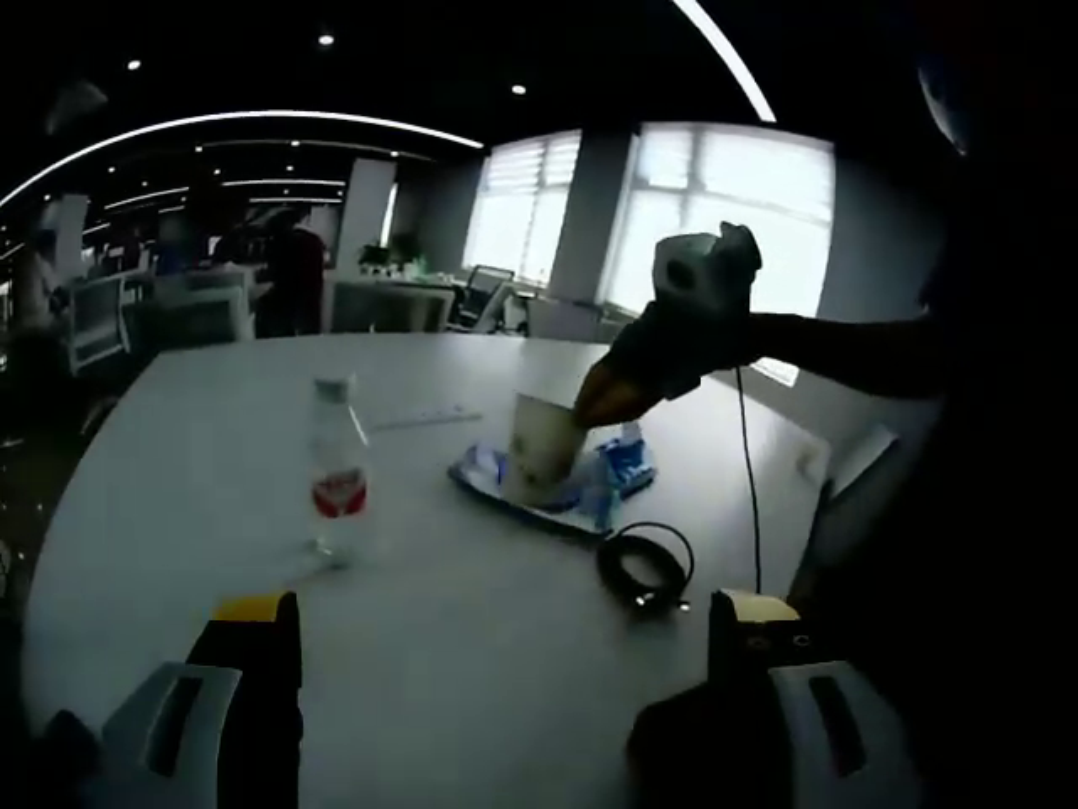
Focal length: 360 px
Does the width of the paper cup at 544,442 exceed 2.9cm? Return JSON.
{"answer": true}
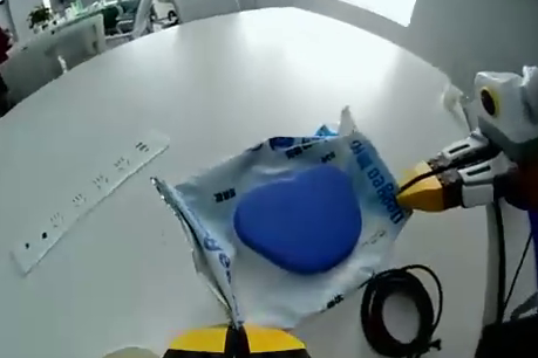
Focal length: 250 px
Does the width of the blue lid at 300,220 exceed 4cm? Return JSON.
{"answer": true}
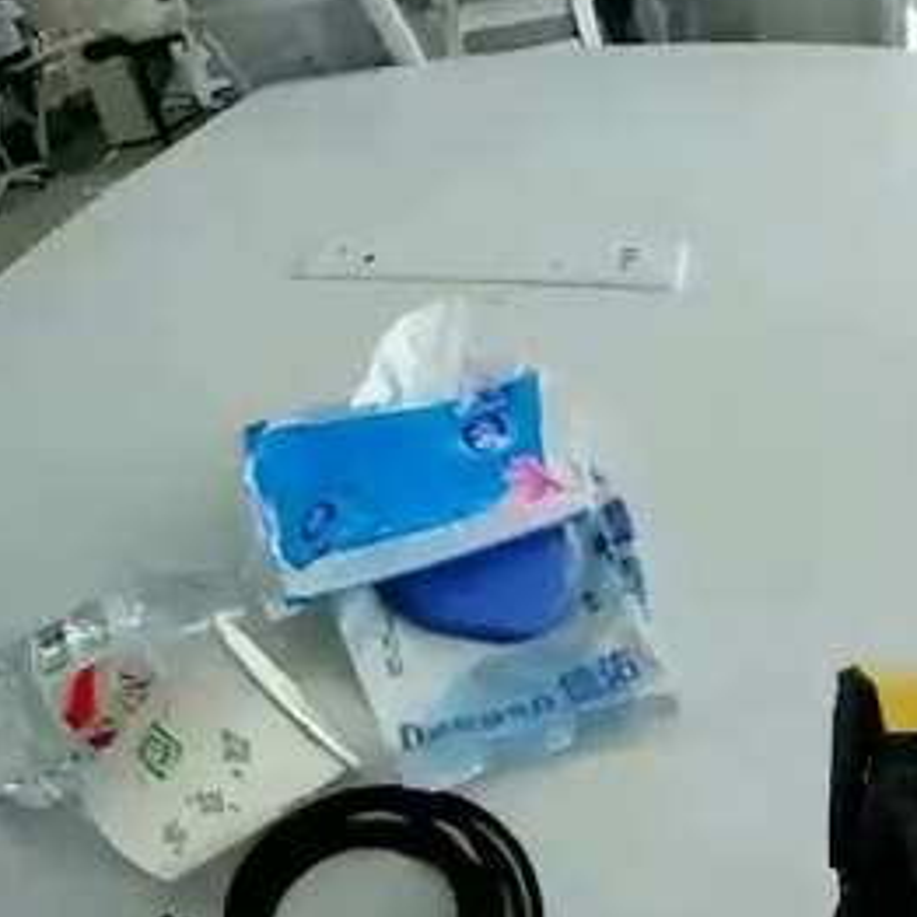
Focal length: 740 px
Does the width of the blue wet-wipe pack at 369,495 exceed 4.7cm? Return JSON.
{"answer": true}
